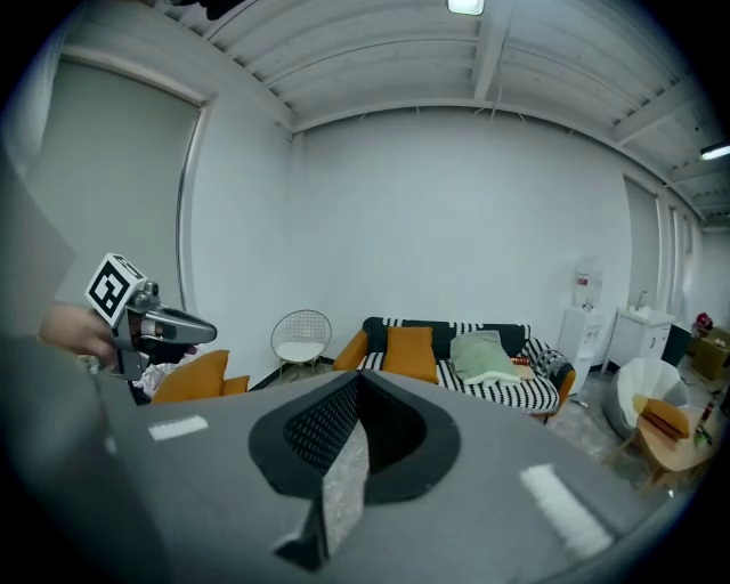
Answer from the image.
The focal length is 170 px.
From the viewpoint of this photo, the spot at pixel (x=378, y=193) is 1.5 m away.
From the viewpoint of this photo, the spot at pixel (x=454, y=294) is 1.5 m away.
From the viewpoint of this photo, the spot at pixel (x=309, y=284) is 1.9 m away.
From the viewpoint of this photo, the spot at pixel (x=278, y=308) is 1.7 m away.
